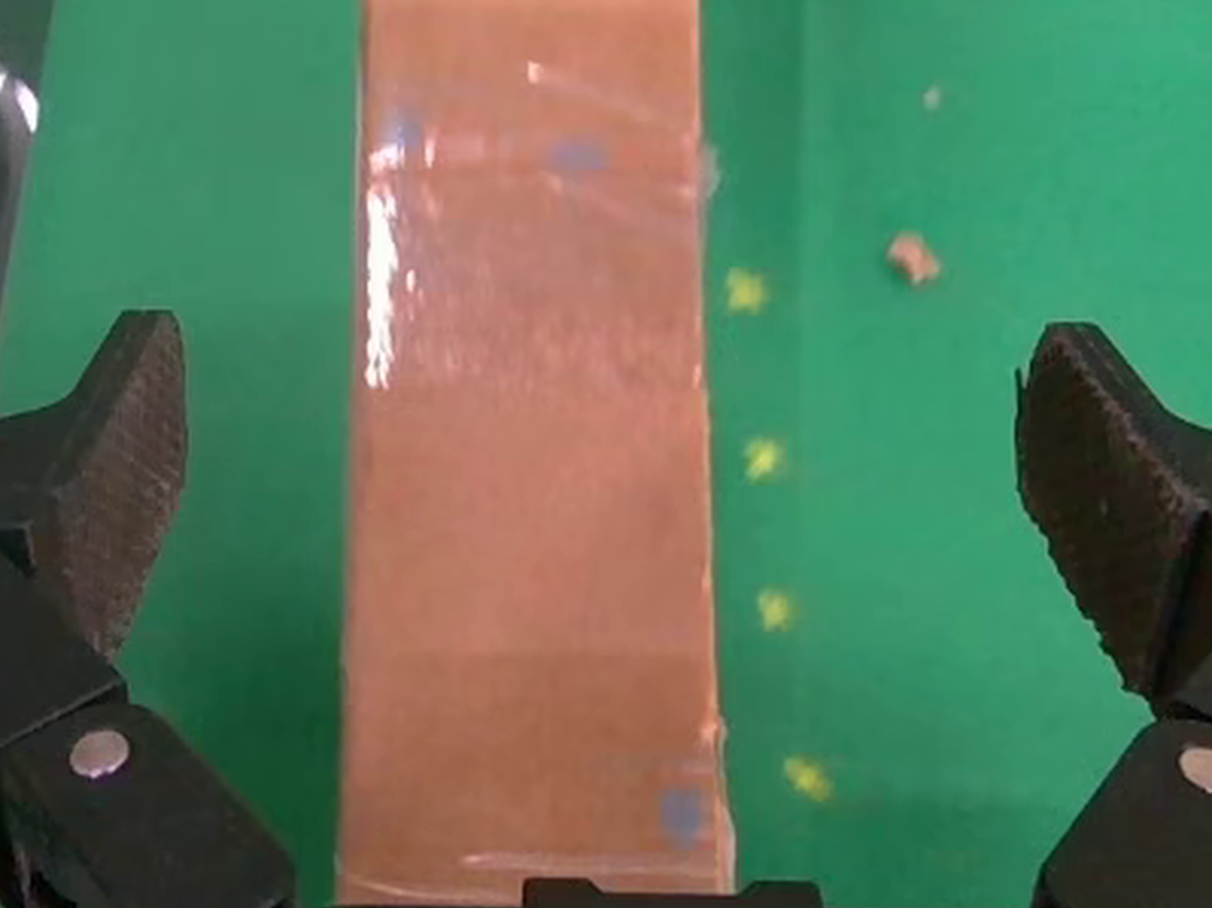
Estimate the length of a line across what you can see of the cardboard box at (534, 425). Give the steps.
Physical size: about 5.2 cm
Edges: (353, 425), (706, 425)
Size in pixels = 706 - 353 = 353 px
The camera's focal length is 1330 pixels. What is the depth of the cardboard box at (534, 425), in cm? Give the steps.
Depth = focal length * physical size / size in pixels = 1330 * 5.2 / 353 = 19.6 cm
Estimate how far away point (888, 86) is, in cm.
47.2
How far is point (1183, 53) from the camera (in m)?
0.471
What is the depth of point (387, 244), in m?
0.203
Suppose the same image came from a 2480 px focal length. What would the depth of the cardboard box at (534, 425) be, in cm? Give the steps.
Depth = focal length * physical size / size in pixels = 2480 * 5.2 / 353 = 36.5 cm
